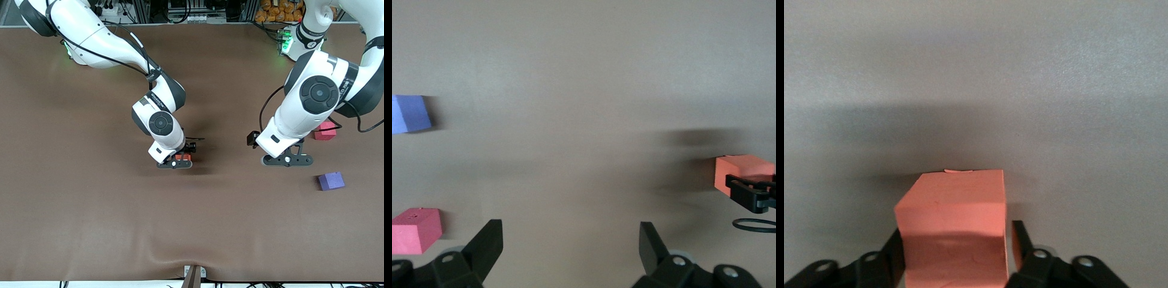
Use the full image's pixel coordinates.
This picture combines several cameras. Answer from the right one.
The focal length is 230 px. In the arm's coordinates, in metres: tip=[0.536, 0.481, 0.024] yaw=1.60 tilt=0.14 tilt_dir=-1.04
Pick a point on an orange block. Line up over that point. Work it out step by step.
Orange block: at (955, 223)
Going straight down, the gripper lands at: (962, 229)
Offset right in the image ≈ 0.004 m
Offset up in the image ≈ 0.026 m
Image right, in the arm's axes = (cos(yaw), sin(yaw)) = (cos(1.60), sin(1.60)) = (-0.029, 1.000)
Image up, in the arm's axes = (-sin(yaw), cos(yaw)) = (-1.000, -0.029)
Move = offset right * image right + offset up * image up = 0.004 * (-0.029, 1.000) + 0.026 * (-1.000, -0.029) = (-0.026, 0.003) m
Goal = tip + move = (0.536, 0.481) + (-0.026, 0.003) = (0.510, 0.484) m
Length of the move = sqrt((-0.026)^2 + 0.003^2) = 0.026 m
Lined up before moving (within 0.02 m)? 0.026 >= 0.02, so no
